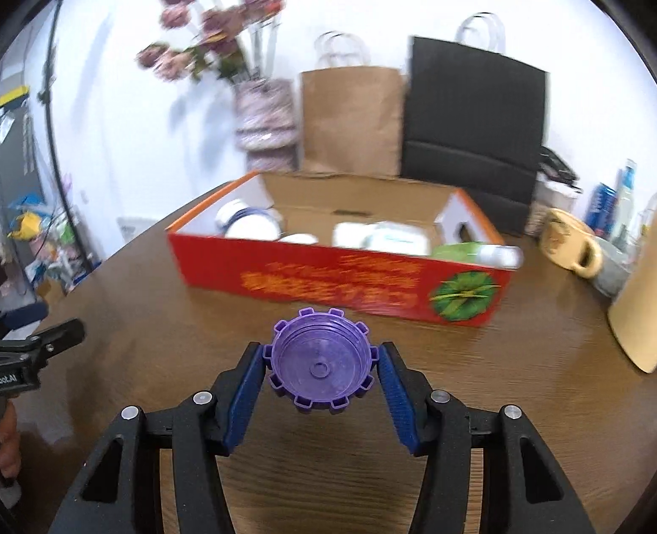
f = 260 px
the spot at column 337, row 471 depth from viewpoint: 4.7 inches
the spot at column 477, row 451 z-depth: 4.7 inches
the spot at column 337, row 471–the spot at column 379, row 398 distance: 2.4 inches
